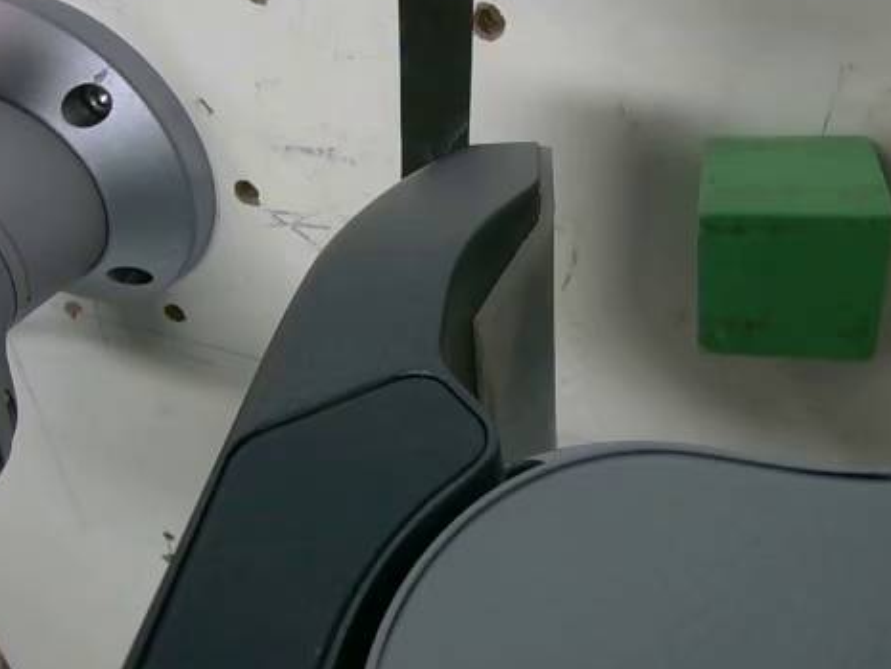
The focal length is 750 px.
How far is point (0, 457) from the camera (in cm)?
20.0
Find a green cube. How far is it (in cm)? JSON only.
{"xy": [796, 207], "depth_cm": 15.3}
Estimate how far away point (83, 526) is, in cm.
37.5
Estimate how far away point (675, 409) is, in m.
0.244
